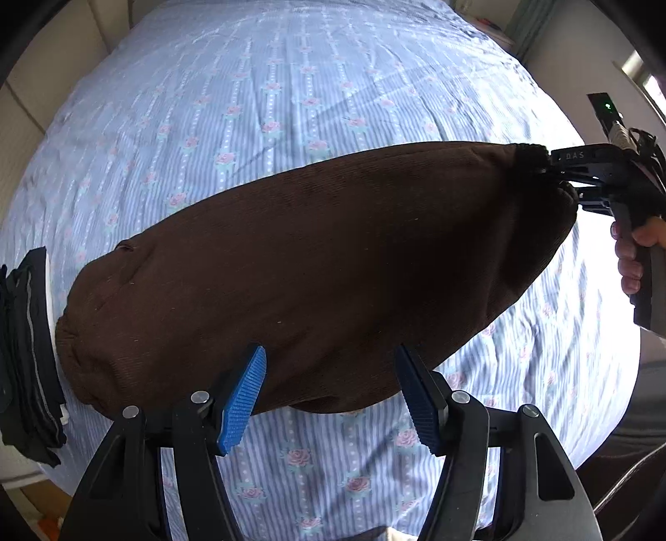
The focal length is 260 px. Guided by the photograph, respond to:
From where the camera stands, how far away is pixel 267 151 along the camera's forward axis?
234mm

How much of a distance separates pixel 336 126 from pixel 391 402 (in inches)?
11.17

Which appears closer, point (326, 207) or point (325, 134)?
point (326, 207)

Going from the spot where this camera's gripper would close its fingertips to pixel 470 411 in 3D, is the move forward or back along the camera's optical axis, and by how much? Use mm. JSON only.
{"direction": "back", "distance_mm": 66}

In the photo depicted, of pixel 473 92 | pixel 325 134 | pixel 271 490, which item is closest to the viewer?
pixel 271 490

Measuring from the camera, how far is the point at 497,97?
0.309 metres

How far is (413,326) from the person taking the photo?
7.35 inches

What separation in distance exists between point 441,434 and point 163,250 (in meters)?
0.226

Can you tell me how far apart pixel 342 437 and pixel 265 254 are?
0.525ft

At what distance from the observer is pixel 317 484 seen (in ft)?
0.564

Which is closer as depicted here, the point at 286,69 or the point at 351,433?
the point at 351,433

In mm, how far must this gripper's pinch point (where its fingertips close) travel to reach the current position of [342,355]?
61

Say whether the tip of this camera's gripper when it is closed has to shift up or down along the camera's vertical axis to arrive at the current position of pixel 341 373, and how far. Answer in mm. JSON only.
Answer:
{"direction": "down", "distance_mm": 34}

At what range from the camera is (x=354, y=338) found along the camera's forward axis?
0.621 ft

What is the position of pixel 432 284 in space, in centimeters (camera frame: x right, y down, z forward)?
(7.7, 0.2, 18.6)

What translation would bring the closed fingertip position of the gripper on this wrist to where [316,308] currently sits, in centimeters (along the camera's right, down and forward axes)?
(-1.2, -1.6, 5.9)

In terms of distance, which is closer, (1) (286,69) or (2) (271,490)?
(2) (271,490)

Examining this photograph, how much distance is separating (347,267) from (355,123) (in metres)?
0.184

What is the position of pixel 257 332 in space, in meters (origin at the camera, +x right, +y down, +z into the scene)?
(-0.056, 0.037, 0.184)

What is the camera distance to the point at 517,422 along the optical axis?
5.9 cm

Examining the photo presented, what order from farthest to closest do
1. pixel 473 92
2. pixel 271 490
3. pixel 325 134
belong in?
pixel 473 92
pixel 325 134
pixel 271 490

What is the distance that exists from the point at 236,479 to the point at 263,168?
0.296 m

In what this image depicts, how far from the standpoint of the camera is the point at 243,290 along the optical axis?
0.605ft

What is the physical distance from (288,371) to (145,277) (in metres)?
0.147

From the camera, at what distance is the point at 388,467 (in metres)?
0.180

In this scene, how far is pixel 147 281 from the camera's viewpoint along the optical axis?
0.178 m

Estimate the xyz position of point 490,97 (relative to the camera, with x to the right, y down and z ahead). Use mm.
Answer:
(290, -338, 305)
